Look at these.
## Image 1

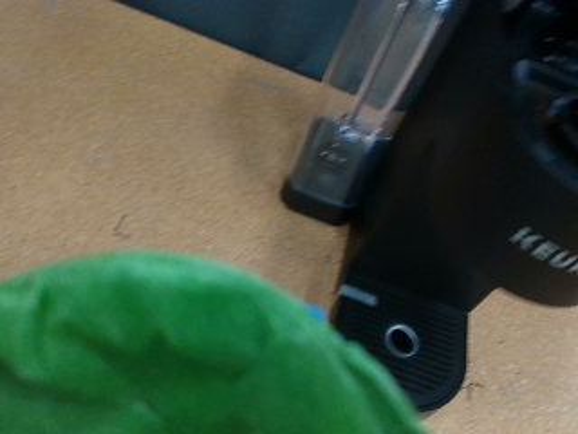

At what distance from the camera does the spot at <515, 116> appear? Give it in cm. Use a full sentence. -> Measured from the camera, the spot at <515, 116> is 26.9 cm away.
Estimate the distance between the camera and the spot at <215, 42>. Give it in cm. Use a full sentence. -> As far as I can tell, the spot at <215, 42> is 67.7 cm from the camera.
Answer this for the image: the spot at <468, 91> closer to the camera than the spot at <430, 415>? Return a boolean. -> true
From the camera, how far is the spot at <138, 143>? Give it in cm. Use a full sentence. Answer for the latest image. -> The distance from the camera to the spot at <138, 143> is 54.4 cm.
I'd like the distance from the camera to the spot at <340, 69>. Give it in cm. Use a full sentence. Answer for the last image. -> The spot at <340, 69> lies at roughly 42.4 cm from the camera.
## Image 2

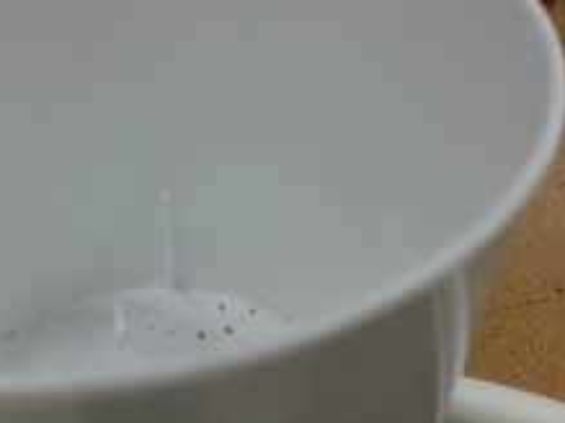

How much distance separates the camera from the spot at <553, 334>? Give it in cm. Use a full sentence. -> The distance between the lens and the spot at <553, 334> is 45.0 cm.
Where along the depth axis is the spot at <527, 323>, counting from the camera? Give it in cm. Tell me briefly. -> The spot at <527, 323> sits 45.7 cm from the camera.
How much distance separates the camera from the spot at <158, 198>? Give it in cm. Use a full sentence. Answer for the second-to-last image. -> Seen from the camera, the spot at <158, 198> lies at a depth of 51.2 cm.
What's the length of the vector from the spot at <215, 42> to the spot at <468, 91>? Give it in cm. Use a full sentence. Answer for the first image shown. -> Taking depth into account, the spot at <215, 42> and the spot at <468, 91> are 42.6 cm apart.
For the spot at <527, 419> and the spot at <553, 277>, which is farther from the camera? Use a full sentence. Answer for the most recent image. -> Looking at the spot at <527, 419> and the spot at <553, 277>, the one further back is the spot at <553, 277>.
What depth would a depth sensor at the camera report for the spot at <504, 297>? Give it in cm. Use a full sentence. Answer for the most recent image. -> The range from the camera to the spot at <504, 297> is 47.3 cm.
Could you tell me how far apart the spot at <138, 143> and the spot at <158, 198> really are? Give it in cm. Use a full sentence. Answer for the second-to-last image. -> As the crow flies, the spot at <138, 143> to the spot at <158, 198> is 6.9 cm.
